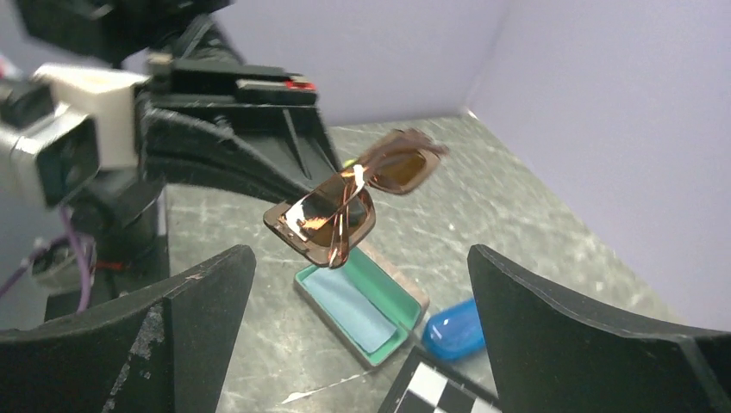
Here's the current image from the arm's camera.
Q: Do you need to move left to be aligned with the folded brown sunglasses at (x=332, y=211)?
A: yep
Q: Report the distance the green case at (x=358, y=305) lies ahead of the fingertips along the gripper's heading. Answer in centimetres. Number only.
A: 14
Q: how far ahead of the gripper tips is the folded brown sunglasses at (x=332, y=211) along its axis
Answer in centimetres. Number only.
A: 4
